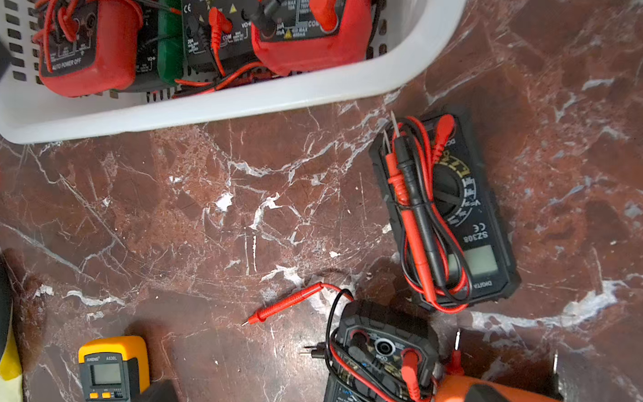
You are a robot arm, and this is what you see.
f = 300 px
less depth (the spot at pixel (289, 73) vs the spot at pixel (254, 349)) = the spot at pixel (289, 73)
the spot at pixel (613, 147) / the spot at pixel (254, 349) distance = 309 mm
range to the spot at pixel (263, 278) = 282 mm
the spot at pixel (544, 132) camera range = 199 mm
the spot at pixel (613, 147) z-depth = 187 mm
